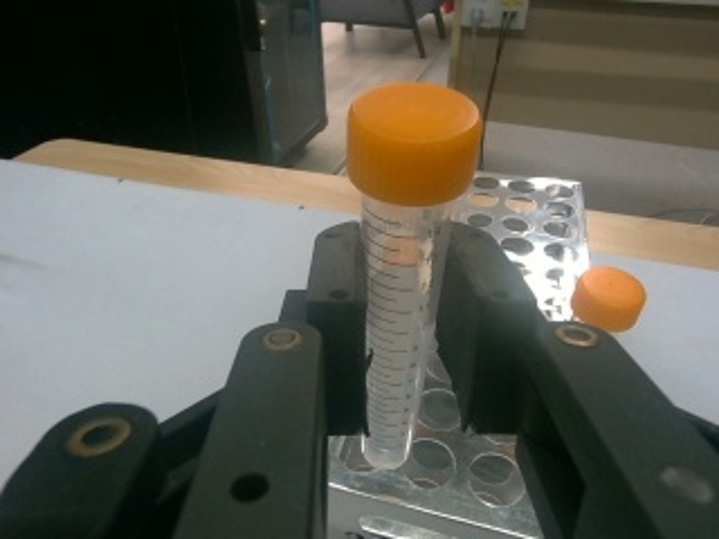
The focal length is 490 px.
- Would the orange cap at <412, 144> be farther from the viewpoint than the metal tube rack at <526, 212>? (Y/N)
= N
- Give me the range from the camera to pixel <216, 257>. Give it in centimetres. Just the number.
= 39.1
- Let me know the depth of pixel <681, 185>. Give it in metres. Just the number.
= 1.809
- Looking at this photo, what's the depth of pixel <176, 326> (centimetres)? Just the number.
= 33.0
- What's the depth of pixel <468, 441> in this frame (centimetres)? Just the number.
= 17.5
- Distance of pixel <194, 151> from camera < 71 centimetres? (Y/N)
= N
